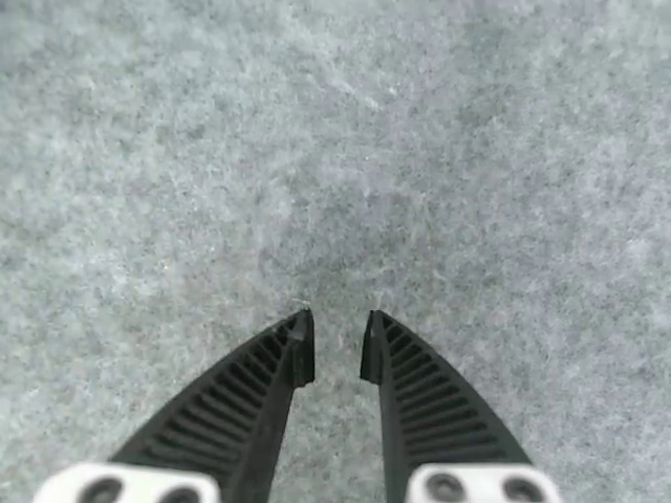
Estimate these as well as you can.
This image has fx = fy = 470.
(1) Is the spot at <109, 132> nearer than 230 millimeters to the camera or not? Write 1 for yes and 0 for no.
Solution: 1
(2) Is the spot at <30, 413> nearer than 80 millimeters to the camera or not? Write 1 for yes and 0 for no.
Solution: 0
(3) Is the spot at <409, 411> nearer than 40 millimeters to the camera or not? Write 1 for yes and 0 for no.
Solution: 0
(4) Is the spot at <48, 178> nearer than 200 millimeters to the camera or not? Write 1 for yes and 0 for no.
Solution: 1
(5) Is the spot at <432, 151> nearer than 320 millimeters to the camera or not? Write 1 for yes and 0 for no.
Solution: 1
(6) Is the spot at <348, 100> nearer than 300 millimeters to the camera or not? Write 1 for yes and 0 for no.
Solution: 1
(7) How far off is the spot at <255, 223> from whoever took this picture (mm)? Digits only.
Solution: 149
